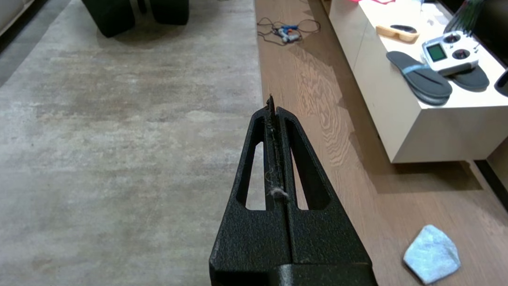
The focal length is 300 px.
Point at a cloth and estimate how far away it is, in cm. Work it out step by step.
Location: (432, 253)
Endpoints: (414, 273), (450, 239)
Apparent span = √((450 − 414)² + (273 − 239)²) = 50 px
Real span ≈ 16.5 cm
Depth = focal length × real span / apparent span = 300 × 16.5 / 50 = 99.0 cm
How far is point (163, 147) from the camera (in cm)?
134.6
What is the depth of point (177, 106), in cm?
152.1
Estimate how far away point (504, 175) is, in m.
1.138
